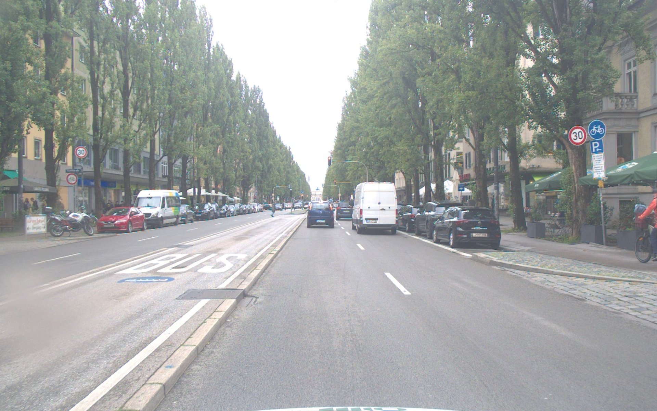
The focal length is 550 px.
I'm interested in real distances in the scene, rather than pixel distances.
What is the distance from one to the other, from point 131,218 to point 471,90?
20.3 meters

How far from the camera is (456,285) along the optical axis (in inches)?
413

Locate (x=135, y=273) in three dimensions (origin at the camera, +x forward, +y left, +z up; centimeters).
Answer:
(1126, 405, -138)

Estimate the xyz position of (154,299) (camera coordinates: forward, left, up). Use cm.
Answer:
(821, 266, -138)

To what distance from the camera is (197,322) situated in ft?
21.5

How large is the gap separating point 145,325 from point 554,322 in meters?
5.13

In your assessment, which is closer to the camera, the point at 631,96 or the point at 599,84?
the point at 599,84

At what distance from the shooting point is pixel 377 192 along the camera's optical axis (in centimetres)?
2738

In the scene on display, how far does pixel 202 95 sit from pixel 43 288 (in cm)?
5651

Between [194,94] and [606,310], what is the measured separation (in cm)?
5895

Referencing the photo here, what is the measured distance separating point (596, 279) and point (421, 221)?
15.9m

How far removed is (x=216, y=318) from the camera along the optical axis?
6.87 metres

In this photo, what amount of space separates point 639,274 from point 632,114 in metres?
20.1

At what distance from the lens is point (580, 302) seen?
28.1ft

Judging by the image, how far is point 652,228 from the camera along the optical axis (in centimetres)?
1300

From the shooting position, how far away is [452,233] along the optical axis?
19734mm

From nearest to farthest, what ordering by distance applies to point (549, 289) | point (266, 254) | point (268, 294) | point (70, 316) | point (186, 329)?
point (186, 329) → point (70, 316) → point (268, 294) → point (549, 289) → point (266, 254)

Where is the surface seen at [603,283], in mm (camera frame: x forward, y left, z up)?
(10216, -4993, -1430)

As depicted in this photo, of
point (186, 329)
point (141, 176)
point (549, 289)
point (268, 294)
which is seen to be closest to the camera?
point (186, 329)

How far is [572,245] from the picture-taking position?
1809cm

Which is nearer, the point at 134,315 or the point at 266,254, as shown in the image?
the point at 134,315

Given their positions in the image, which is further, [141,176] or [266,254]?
[141,176]

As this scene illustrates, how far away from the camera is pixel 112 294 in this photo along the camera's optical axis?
8.55 m
